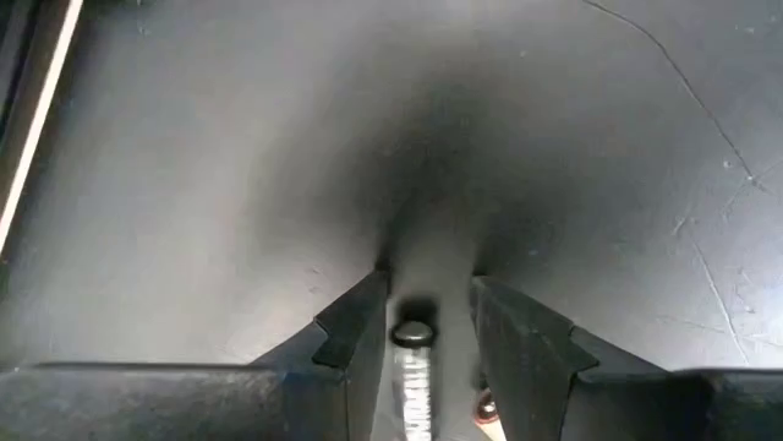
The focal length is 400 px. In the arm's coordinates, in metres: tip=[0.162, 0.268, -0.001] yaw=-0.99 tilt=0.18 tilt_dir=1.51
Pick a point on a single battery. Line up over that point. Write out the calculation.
Single battery: pixel (415, 369)
Where the gripper would land: (431, 293)
Gap right in the image ≈ -0.003 m
Gap up in the image ≈ -0.022 m
Image right, in the arm's axes = (cos(yaw), sin(yaw)) = (cos(-0.99), sin(-0.99)) = (0.549, -0.836)
Image up, in the arm's axes = (-sin(yaw), cos(yaw)) = (0.836, 0.549)
Move = gap right * image right + gap up * image up = -0.003 * (0.549, -0.836) + (-0.022) * (0.836, 0.549) = (-0.020, -0.010) m
Goal = tip + move = (0.162, 0.268) + (-0.020, -0.010) = (0.142, 0.258) m
Distance to move = sqrt((-0.020)^2 + (-0.010)^2) = 0.022 m
Already lined up (within 0.02 m)? 0.022 >= 0.02, so no
